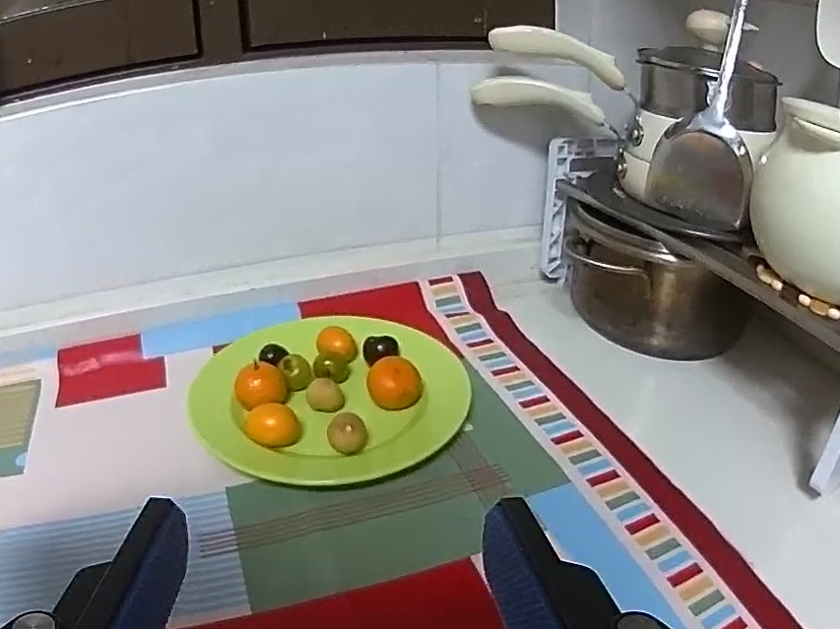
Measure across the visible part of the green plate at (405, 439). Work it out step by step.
True size ≈ 21.7 cm
Edge pixels: (188, 402), (470, 402)
Size in the image = 470 − 188 = 282 px
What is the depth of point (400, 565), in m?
0.34
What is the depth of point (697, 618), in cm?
27.9
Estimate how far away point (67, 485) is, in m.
0.41
